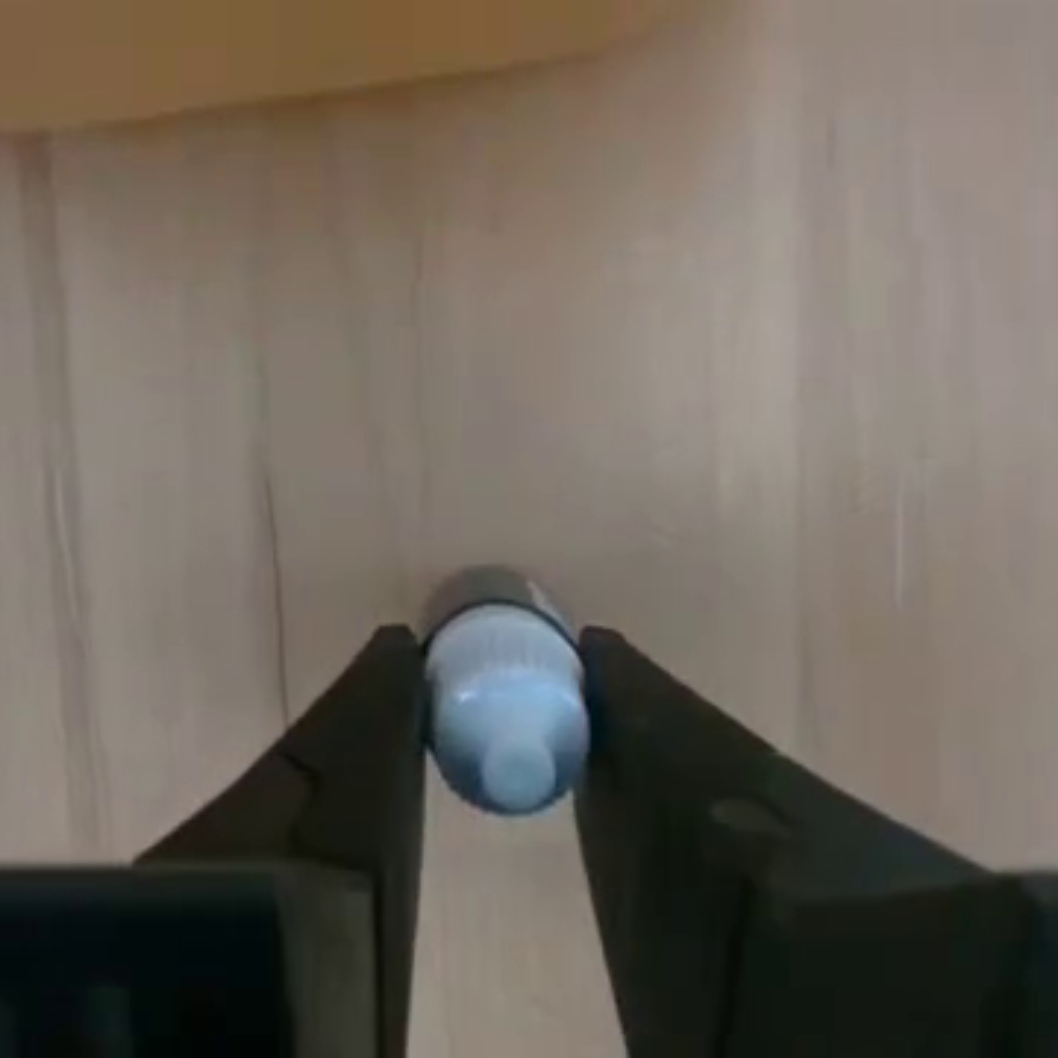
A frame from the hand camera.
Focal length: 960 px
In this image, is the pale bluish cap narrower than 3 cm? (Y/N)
Y
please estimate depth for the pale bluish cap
8.2 cm
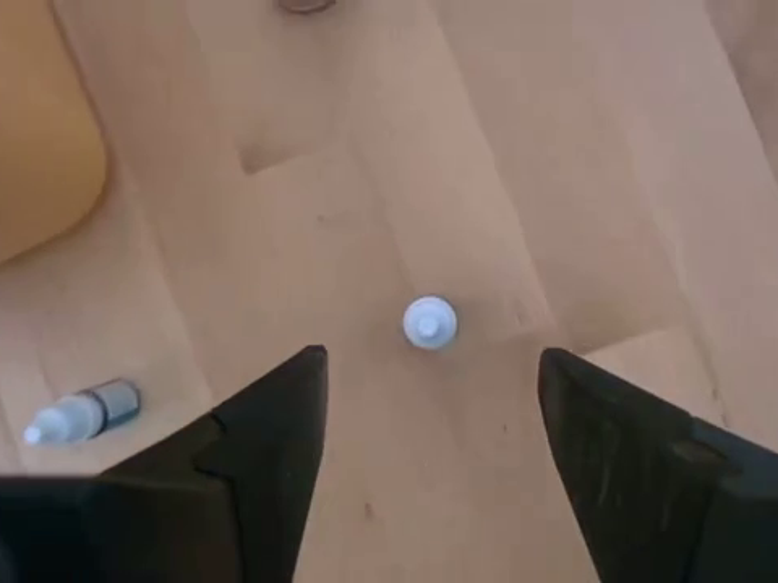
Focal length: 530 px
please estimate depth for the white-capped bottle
17.1 cm
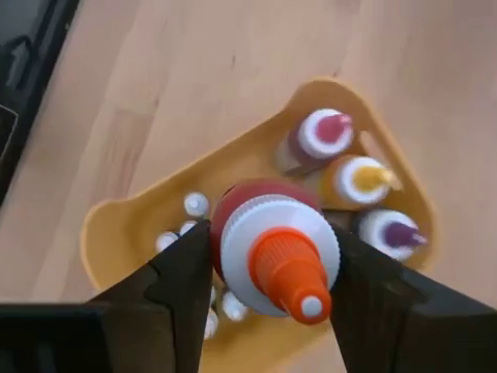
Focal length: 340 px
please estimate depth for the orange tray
24.3 cm
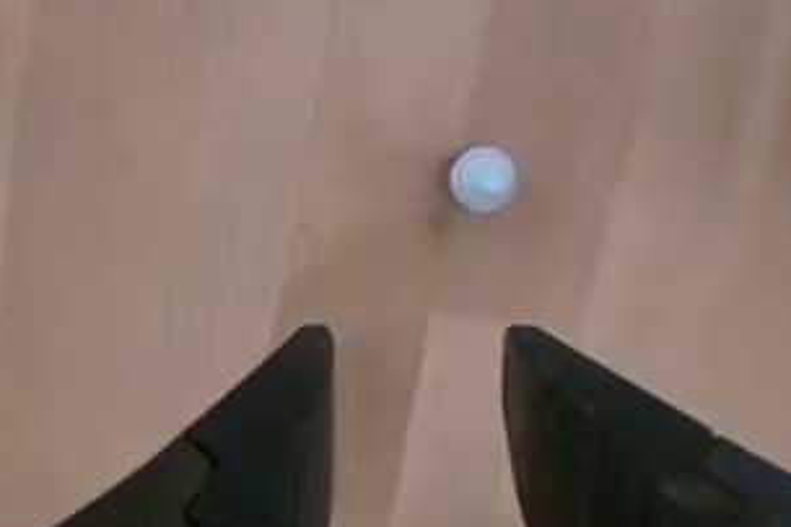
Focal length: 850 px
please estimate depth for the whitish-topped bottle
22.8 cm
